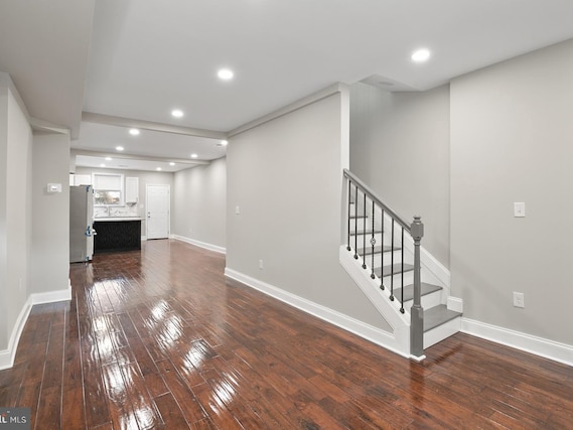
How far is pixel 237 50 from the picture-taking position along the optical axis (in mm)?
2534

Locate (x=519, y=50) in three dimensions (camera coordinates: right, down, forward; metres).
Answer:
(1.94, -1.37, 2.59)

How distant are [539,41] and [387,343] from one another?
9.02ft

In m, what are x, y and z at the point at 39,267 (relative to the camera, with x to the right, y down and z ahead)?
(-3.19, 0.68, 3.92)

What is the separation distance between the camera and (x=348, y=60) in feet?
8.98

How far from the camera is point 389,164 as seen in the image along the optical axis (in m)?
3.89

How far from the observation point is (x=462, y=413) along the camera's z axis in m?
1.84

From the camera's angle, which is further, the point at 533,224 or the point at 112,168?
the point at 112,168

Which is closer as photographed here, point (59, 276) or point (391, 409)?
point (391, 409)

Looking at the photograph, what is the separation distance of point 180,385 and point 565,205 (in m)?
3.19

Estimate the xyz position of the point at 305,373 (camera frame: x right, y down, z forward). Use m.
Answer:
(0.14, 1.17, 2.28)

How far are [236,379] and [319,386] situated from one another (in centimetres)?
59

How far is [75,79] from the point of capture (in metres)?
2.54

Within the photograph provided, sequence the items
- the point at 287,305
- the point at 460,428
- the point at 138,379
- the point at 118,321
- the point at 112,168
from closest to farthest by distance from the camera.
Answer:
the point at 460,428 → the point at 138,379 → the point at 118,321 → the point at 287,305 → the point at 112,168

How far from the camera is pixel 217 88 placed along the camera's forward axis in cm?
333

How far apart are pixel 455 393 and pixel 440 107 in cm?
275

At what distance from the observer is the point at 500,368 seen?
2362 millimetres

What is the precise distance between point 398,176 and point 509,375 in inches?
89.0

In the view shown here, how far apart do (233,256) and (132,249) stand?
449cm

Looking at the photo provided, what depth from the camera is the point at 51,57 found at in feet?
7.06

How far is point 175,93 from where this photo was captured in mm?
3473

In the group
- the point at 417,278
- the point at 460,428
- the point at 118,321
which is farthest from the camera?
the point at 118,321
